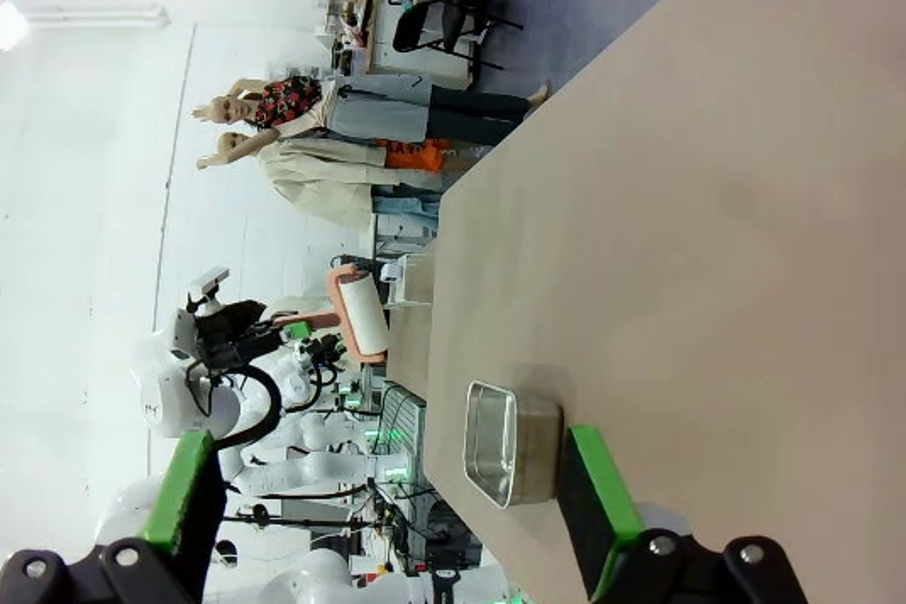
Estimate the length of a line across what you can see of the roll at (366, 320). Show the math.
Actual size ≈ 10.3 cm
Opposite edges: (354, 276), (376, 352)
Size in pixels = √((376 − 354)² + (352 − 276)²) = 79 px
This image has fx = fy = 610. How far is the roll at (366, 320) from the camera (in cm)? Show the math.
Depth = focal length × actual size / size in pixels = 610 × 10.3 / 79 = 79.5 cm
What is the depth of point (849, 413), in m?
0.26
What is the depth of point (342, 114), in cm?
289.5
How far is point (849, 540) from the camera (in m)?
0.24
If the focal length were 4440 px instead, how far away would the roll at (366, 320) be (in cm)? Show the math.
Depth = focal length × actual size / size in pixels = 4440 × 10.3 / 79 = 578.9 cm
